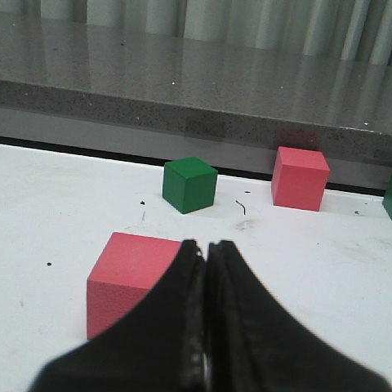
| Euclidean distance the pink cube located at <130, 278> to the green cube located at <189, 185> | 0.19 m |
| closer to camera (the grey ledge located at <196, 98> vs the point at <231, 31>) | The grey ledge located at <196, 98> |
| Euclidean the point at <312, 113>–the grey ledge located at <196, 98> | 0.17 m |
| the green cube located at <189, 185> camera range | 0.46 m |
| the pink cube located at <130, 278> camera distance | 0.29 m |
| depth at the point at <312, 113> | 0.58 m |
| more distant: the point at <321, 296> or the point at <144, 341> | The point at <321, 296> |
